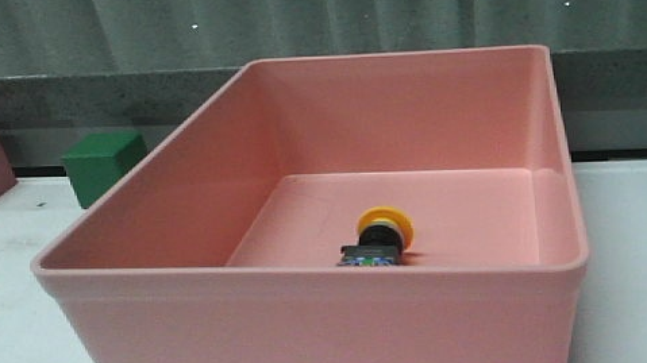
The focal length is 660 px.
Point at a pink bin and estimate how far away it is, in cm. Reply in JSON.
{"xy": [319, 333], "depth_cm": 29.1}
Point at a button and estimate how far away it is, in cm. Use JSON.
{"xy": [376, 238], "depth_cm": 42.5}
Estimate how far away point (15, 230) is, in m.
0.547
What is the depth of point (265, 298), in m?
0.282
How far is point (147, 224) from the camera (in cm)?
37.6
